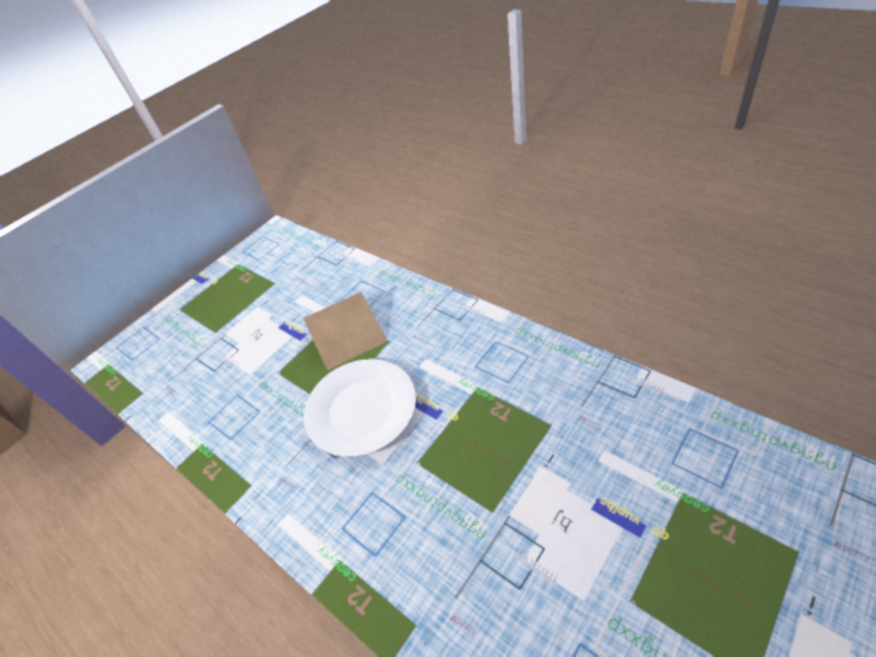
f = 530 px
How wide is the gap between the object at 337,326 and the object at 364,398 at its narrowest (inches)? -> 1.0 inches
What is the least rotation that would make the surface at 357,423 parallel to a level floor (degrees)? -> 0°
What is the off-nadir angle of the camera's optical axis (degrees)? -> 43°
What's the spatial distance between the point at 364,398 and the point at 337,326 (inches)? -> 7.1 inches
